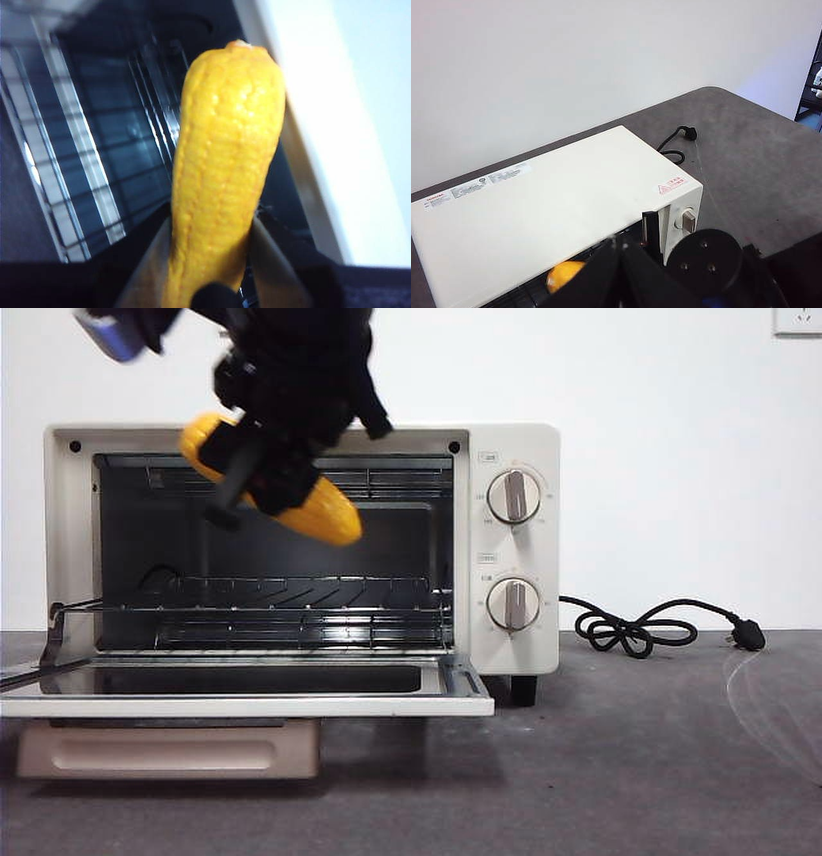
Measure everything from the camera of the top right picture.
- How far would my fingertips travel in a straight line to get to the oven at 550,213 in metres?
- Estimated at 0.352 m.
